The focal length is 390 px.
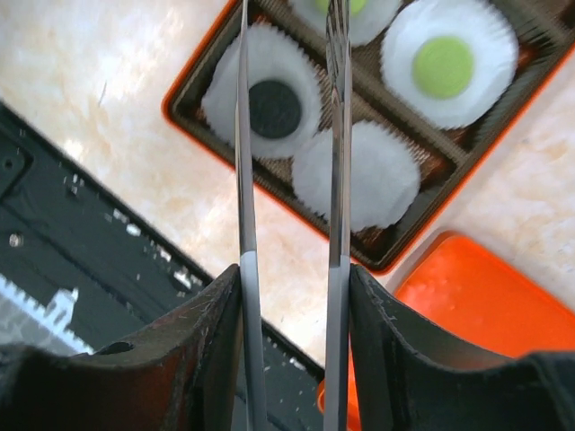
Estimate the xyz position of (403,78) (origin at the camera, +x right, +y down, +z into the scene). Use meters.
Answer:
(0.090, -0.105, 0.294)

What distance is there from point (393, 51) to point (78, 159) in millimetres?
272

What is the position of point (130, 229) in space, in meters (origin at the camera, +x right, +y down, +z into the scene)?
(-0.135, 0.012, 0.343)

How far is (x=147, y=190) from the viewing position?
1.108ft

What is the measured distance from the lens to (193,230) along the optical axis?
0.341m

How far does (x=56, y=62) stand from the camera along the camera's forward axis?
32.3 cm

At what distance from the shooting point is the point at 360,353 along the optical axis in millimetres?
103

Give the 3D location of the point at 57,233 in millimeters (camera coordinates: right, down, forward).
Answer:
(-199, 15, 345)

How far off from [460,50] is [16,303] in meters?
0.432

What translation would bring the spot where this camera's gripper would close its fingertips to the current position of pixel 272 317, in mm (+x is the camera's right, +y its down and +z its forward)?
(-17, 71, 203)

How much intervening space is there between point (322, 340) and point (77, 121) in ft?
0.929

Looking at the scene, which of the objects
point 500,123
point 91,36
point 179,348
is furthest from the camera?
point 91,36

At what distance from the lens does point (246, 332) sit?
124 millimetres

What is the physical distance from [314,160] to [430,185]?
0.094 meters

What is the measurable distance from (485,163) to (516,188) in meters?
0.035

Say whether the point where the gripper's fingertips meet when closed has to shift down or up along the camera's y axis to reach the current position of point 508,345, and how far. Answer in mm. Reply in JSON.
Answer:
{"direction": "down", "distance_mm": 97}

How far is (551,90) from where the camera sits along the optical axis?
0.302 m

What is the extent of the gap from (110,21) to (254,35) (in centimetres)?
11.8

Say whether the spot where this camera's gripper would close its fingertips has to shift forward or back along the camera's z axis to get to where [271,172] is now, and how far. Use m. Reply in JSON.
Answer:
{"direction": "forward", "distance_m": 0.172}

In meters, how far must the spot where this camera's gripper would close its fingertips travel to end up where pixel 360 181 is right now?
0.175

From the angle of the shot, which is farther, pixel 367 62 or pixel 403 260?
pixel 403 260

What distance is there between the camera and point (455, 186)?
272 millimetres

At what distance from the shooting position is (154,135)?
329 millimetres

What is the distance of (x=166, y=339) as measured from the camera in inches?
3.11

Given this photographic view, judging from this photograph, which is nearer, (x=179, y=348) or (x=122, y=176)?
(x=179, y=348)

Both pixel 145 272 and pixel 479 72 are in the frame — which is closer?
pixel 479 72

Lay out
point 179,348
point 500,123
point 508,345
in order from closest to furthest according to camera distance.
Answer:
point 179,348, point 500,123, point 508,345
